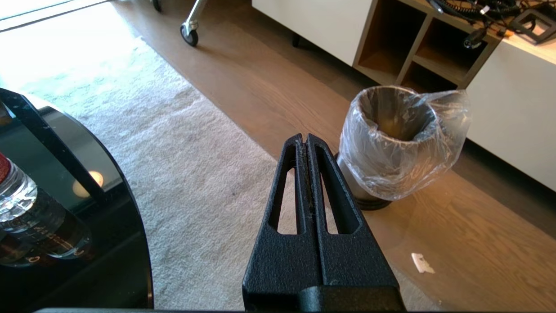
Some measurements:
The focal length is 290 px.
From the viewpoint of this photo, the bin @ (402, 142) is 65 cm away.
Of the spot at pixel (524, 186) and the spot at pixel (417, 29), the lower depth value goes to the spot at pixel (524, 186).
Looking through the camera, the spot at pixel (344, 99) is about 119 cm away.
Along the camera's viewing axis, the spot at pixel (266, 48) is 138 cm out.
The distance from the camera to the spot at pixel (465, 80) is 84 cm.
